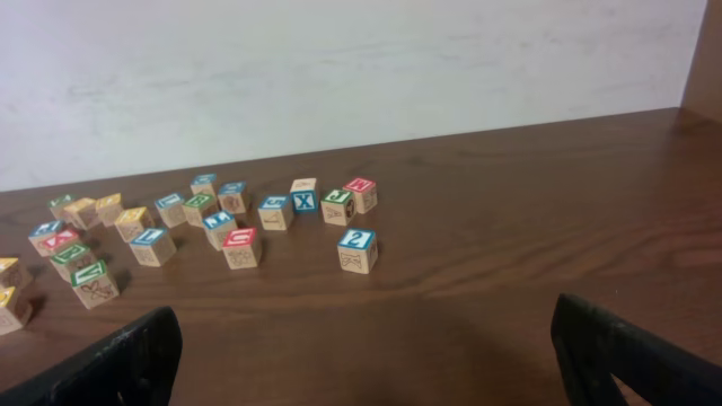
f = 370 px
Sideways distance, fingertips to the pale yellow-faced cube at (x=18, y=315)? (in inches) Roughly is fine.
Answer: 13 inches to the left
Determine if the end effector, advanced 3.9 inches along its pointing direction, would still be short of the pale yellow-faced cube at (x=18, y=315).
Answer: Yes
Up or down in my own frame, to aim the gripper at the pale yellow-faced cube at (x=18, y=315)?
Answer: Down
